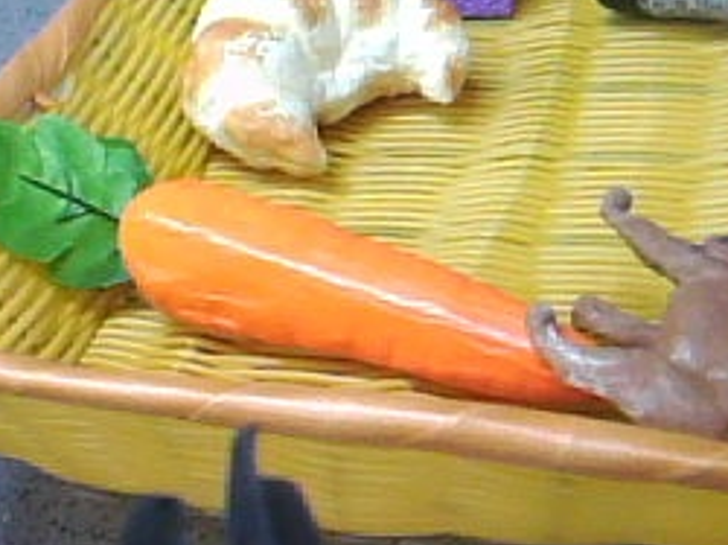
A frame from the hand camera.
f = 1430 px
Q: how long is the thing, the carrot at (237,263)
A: approximately 11.8 cm
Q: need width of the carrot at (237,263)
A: approximately 3.2 cm
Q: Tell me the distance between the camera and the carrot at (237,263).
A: approximately 37.6 cm
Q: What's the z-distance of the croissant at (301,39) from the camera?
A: approximately 46.8 cm
